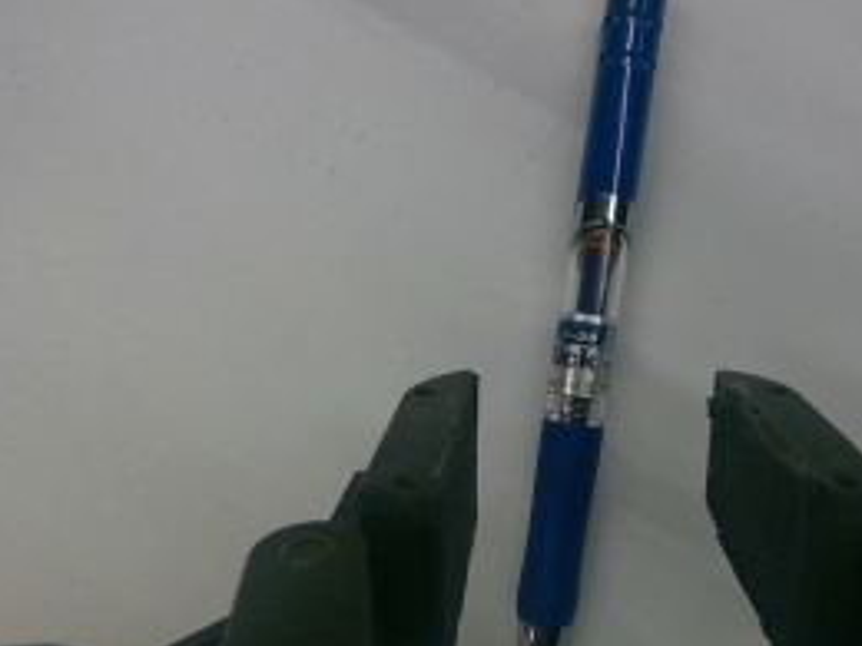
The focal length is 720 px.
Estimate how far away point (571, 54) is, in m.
0.148
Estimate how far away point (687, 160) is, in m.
0.146
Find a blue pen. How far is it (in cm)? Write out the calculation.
Location: (588, 346)
Opposite edges: (554, 339), (613, 348)
Apparent size = sqrt((613 - 554)**2 + (348 - 339)**2) = 60 px
Actual size ~ 1.1 cm
Distance from the camera = focal length * actual size / apparent size = 720 * 1.1 / 60 = 13.2 cm
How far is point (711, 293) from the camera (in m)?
0.145
